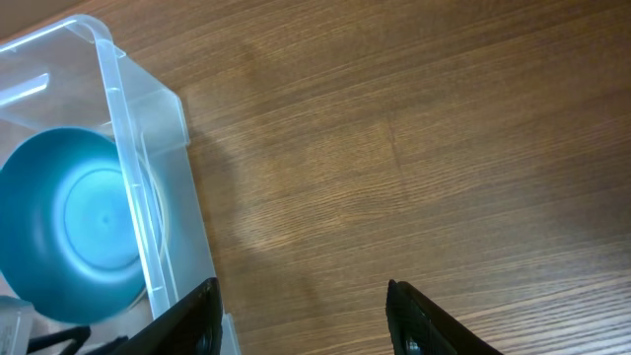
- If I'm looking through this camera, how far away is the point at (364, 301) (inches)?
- 13.4 inches
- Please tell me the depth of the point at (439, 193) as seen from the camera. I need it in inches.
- 13.2 inches
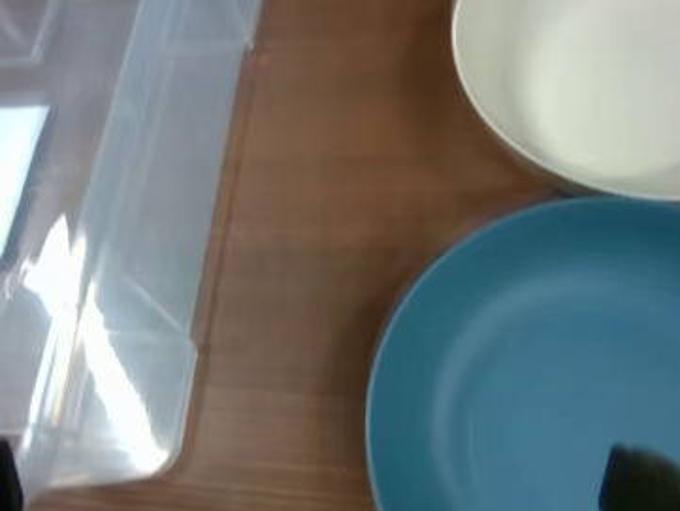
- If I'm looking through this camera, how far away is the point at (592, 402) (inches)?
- 11.3 inches
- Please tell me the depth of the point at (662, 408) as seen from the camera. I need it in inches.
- 11.0 inches
